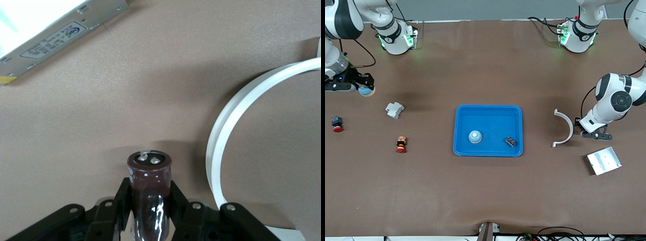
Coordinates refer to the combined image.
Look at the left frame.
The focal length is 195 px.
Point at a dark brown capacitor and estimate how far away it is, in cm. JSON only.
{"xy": [149, 183], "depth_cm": 12.6}
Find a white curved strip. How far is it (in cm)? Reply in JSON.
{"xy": [217, 145], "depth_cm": 14.6}
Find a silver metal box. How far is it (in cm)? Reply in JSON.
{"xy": [60, 27], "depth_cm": 12.7}
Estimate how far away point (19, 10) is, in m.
0.12
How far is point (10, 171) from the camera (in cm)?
18.5
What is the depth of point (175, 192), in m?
0.14
